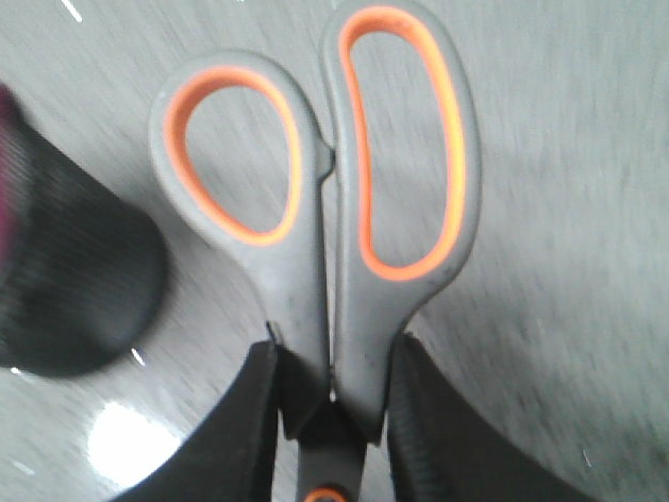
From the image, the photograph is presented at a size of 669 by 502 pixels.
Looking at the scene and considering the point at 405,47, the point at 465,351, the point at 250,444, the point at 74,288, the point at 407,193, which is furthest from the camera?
the point at 405,47

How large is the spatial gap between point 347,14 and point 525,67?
0.174 m

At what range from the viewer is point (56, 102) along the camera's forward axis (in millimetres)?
274

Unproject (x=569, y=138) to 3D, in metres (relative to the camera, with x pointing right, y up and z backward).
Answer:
(0.108, 0.052, -0.239)

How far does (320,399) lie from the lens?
0.353 feet

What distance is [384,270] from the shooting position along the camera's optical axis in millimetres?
108

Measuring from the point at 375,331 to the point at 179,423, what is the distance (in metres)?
0.140

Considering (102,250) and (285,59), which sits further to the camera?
(285,59)

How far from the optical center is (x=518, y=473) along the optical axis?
2.62 inches

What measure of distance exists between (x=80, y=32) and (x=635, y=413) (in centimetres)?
32.3

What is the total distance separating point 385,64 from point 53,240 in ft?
0.569

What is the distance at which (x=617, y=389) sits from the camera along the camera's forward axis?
7.94 inches

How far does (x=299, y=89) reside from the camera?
0.368ft

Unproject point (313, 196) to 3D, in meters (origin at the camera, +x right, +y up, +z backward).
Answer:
(-0.004, 0.012, -0.109)

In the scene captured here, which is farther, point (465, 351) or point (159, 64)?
point (159, 64)

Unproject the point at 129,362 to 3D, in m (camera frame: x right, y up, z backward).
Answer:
(-0.087, -0.047, -0.224)

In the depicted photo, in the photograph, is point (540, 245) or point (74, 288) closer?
point (74, 288)

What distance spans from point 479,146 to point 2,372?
0.728 feet

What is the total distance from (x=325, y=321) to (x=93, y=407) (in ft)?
0.511

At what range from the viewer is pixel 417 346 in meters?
0.110

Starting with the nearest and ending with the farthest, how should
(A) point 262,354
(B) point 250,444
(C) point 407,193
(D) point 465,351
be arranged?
(B) point 250,444 < (A) point 262,354 < (D) point 465,351 < (C) point 407,193

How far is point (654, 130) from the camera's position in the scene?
0.777 feet

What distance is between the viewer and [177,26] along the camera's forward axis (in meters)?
0.282
